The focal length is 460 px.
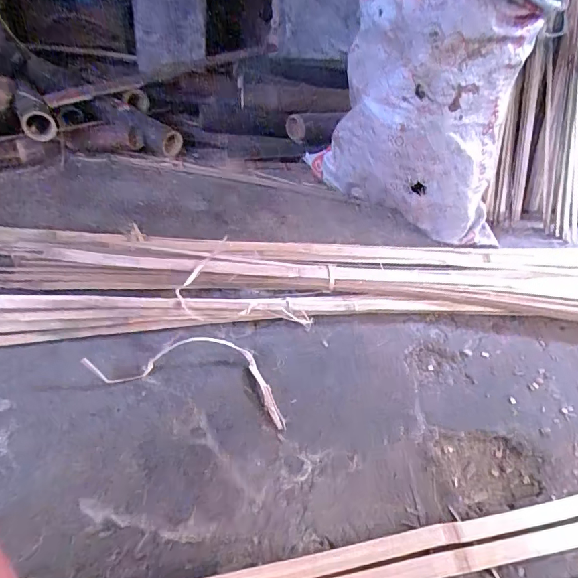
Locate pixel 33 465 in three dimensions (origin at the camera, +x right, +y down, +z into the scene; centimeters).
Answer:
(-33.5, 23.2, 61.2)

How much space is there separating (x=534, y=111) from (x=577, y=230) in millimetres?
333

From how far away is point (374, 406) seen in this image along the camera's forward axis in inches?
28.68

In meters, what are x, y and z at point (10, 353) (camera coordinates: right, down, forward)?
(-0.441, 0.102, 0.742)

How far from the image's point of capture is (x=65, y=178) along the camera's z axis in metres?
1.222

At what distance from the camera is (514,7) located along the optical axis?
853 mm

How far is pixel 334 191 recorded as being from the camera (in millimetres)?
1176

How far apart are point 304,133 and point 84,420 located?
3.080 ft

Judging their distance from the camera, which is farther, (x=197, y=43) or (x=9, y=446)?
(x=197, y=43)

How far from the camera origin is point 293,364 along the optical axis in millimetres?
773

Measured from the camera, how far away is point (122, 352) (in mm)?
761

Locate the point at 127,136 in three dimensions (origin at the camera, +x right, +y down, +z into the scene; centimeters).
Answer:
(-45.2, -42.6, 130.8)

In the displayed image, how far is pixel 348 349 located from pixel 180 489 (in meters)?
0.355

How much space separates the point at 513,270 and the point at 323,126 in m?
0.618

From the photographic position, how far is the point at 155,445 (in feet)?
2.105

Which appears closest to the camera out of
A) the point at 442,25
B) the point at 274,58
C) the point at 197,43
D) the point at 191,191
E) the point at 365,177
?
the point at 442,25

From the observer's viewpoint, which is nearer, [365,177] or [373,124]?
[373,124]

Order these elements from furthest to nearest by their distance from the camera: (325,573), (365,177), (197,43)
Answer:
1. (197,43)
2. (365,177)
3. (325,573)

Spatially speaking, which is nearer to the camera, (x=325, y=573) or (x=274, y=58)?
(x=325, y=573)

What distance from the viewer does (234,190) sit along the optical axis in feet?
4.003

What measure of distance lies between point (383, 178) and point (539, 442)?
2.060 feet

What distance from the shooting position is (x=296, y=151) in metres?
1.353

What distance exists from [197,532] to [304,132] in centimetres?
103.7
